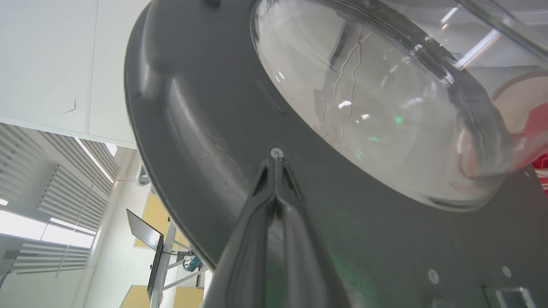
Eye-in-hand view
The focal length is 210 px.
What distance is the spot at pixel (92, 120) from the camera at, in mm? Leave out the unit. 938
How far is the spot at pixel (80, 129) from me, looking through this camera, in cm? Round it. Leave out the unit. 94
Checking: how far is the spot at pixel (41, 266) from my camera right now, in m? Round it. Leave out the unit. 2.48
